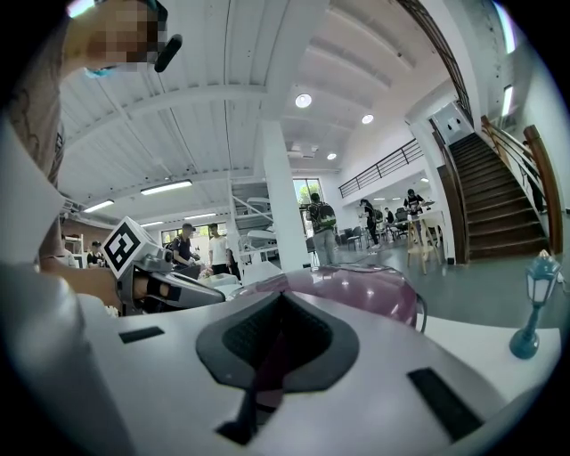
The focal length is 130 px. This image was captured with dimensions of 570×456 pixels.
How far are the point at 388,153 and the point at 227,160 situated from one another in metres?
6.509

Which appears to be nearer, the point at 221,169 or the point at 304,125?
the point at 221,169

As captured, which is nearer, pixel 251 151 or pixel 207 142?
pixel 207 142

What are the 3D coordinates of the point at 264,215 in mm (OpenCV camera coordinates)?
(-243, -122, 1545)

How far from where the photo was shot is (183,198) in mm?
3632

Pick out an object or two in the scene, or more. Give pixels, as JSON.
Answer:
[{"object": "blue ornament", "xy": [533, 304]}]

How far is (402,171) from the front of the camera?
433.8cm

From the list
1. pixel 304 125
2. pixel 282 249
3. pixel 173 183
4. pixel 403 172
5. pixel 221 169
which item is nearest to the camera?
pixel 282 249

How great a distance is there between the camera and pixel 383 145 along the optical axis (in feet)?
15.967

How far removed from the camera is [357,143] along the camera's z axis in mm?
6147

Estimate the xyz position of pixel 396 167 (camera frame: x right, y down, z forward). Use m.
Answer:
(4.799, -2.482, 4.538)

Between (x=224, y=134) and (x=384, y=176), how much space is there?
653.8cm

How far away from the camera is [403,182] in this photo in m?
4.616

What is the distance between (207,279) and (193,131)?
229.5 centimetres

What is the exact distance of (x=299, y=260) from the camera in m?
1.357

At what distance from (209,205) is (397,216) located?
6.986 metres

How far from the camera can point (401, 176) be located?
14.559 feet

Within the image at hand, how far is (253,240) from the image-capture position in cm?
153.3
